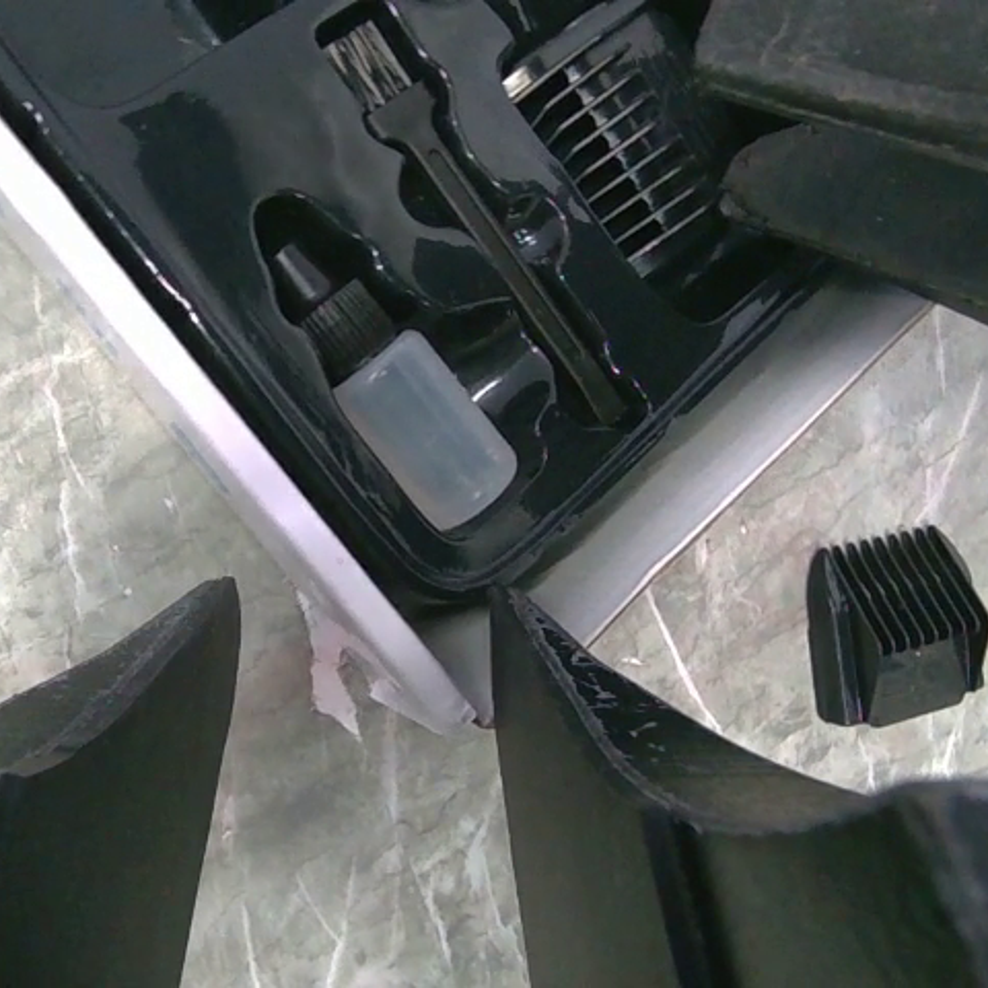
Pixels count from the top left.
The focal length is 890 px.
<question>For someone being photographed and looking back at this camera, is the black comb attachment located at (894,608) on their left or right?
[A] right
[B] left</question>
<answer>[B] left</answer>
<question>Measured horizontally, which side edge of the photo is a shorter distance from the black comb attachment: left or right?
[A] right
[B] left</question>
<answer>[A] right</answer>
